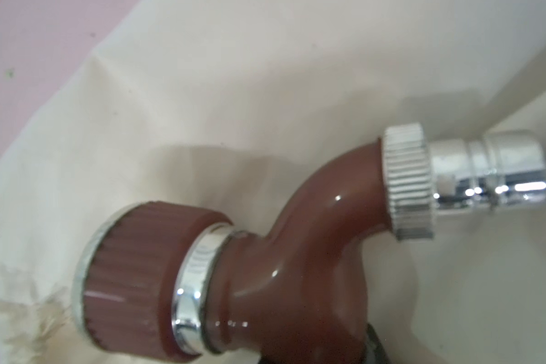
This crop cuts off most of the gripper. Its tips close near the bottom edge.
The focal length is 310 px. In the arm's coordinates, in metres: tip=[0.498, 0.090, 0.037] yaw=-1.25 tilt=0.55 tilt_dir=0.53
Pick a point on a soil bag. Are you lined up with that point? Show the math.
Soil bag: pixel (358, 20)
Spot straight below the gripper: (320, 342)
Offset right in the image: about 0.013 m
Offset up in the image: about 0.098 m
Image right, in the arm's axes = (cos(yaw), sin(yaw)) = (cos(-1.25), sin(-1.25)) = (0.315, -0.949)
Image up, in the arm's axes = (-sin(yaw), cos(yaw)) = (0.949, 0.315)
Move = offset right * image right + offset up * image up = 0.013 * (0.315, -0.949) + 0.098 * (0.949, 0.315) = (0.097, 0.019) m
New position = tip + move = (0.498, 0.090) + (0.097, 0.019) = (0.595, 0.109) m
Distance to move = sqrt(0.097^2 + 0.019^2) = 0.099 m
Lined up (within 0.02 m)? 0.099 >= 0.02, so no
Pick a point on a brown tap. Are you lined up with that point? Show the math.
Brown tap: pixel (301, 261)
Spot straight below the gripper: (320, 342)
Offset right in the image: about -0.001 m
Offset up in the image: about 0.029 m
Image right, in the arm's axes = (cos(yaw), sin(yaw)) = (cos(-1.25), sin(-1.25)) = (0.315, -0.949)
Image up, in the arm's axes = (-sin(yaw), cos(yaw)) = (0.949, 0.315)
Move = offset right * image right + offset up * image up = -0.001 * (0.315, -0.949) + 0.029 * (0.949, 0.315) = (0.027, 0.010) m
New position = tip + move = (0.498, 0.090) + (0.027, 0.010) = (0.525, 0.100) m
Distance to move = sqrt(0.027^2 + 0.010^2) = 0.029 m
Lined up (within 0.02 m)? 0.029 >= 0.02, so no
